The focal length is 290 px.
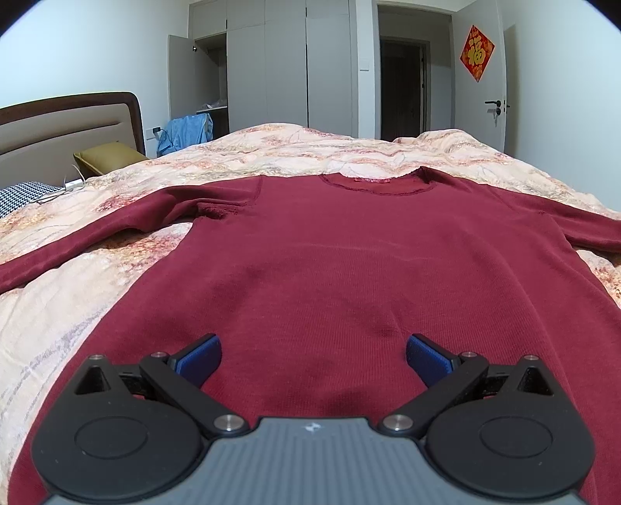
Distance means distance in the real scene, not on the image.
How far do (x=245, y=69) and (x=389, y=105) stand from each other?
2.25 meters

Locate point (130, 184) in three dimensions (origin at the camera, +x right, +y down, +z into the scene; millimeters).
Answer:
(-447, -205, 575)

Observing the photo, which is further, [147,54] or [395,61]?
[395,61]

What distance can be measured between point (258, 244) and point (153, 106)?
8.931 ft

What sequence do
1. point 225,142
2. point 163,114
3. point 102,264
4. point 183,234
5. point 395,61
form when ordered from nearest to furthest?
point 102,264, point 183,234, point 225,142, point 163,114, point 395,61

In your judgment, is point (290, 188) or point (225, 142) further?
point (225, 142)

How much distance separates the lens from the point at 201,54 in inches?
95.52

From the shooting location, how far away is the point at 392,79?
3488 millimetres

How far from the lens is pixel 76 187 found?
0.59 metres

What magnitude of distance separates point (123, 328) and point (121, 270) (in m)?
0.09

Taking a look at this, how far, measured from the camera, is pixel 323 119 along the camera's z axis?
253.9 cm

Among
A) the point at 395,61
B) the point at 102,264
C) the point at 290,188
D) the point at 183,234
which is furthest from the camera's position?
the point at 395,61

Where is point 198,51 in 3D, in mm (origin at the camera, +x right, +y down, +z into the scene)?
(-1307, -2453, 2373)

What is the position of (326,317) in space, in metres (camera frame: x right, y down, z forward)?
(0.006, 0.024, 0.148)

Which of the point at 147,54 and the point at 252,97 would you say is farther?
the point at 252,97

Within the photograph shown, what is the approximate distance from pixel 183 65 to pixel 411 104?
3.16 meters

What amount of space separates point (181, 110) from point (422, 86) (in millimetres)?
3266

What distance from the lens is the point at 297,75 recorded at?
2.35 m

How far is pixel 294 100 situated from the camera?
2467 mm

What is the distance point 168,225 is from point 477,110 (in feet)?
8.62

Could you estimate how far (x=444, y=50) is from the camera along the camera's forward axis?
283.7 cm

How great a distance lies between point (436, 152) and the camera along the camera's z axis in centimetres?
90.4

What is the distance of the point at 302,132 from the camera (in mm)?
1453
